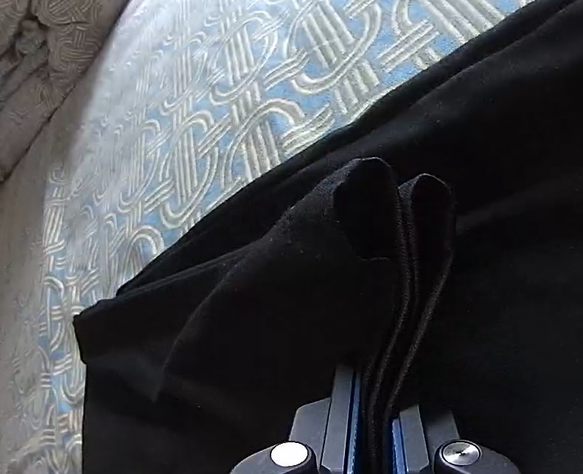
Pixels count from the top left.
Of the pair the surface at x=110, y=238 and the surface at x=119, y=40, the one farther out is the surface at x=119, y=40.
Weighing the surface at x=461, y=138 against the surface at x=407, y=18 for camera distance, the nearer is the surface at x=461, y=138.
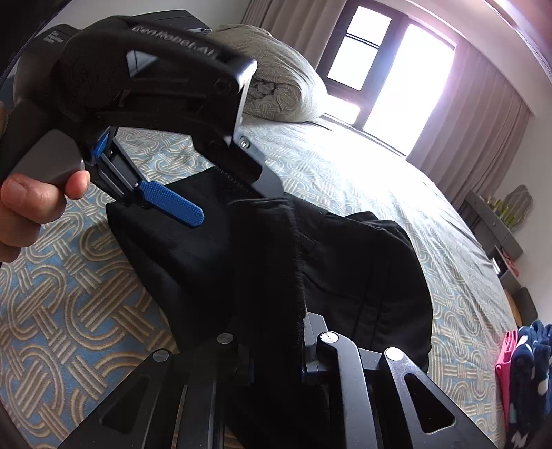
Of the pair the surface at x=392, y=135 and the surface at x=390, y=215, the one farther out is the surface at x=392, y=135.
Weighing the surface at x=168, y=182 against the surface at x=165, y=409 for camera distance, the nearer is the surface at x=165, y=409.
